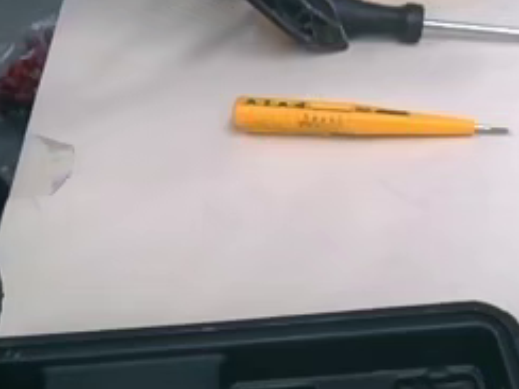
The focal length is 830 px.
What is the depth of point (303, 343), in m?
0.274
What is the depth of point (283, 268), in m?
0.323
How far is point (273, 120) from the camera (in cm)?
37.9
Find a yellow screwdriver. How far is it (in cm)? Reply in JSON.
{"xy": [275, 115], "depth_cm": 37.8}
